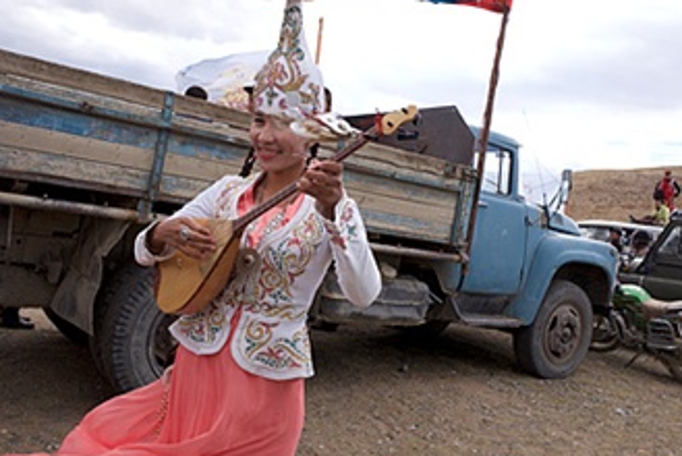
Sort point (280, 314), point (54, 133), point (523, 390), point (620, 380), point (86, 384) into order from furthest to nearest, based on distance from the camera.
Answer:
point (620, 380) → point (523, 390) → point (86, 384) → point (54, 133) → point (280, 314)

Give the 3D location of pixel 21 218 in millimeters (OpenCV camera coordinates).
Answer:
(-1881, -54, 3772)

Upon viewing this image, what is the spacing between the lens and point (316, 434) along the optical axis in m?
4.36

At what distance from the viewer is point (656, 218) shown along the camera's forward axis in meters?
16.6

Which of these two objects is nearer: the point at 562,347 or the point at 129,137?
the point at 129,137

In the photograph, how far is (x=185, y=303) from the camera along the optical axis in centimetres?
188

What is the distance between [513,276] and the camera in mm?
6539

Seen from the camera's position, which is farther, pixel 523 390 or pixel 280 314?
pixel 523 390

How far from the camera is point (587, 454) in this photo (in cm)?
474

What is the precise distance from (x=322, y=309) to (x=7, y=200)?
2.30 metres

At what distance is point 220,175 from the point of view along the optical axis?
4205 millimetres

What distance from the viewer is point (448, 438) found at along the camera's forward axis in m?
4.67

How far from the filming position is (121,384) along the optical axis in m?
3.87

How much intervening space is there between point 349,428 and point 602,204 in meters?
30.3

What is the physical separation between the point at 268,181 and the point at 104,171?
2.11 m

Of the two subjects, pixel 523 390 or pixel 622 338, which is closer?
pixel 523 390

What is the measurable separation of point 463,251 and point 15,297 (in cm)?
369

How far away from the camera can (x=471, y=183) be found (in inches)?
235

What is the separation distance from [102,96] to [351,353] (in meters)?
3.96

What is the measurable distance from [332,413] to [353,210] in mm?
3344

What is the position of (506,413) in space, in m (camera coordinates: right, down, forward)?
(1.36, 1.53, 5.44)

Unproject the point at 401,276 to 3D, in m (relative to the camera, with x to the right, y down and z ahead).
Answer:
(0.53, 0.43, 5.80)

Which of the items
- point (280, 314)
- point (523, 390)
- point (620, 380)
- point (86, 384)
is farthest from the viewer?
point (620, 380)
